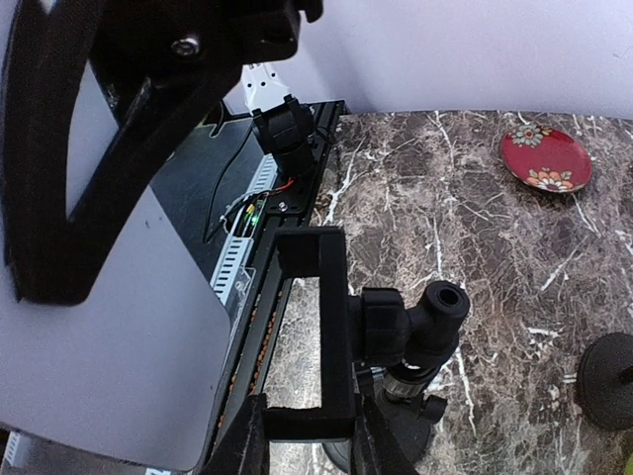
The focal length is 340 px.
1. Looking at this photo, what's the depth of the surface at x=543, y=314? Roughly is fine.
32 cm.
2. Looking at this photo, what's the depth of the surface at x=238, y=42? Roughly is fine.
8 cm.
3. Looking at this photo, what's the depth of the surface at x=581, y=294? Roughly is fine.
31 cm.
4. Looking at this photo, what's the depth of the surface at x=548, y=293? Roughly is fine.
33 cm.
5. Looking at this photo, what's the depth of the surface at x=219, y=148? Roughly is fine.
69 cm.
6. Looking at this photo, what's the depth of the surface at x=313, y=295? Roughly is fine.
43 cm.
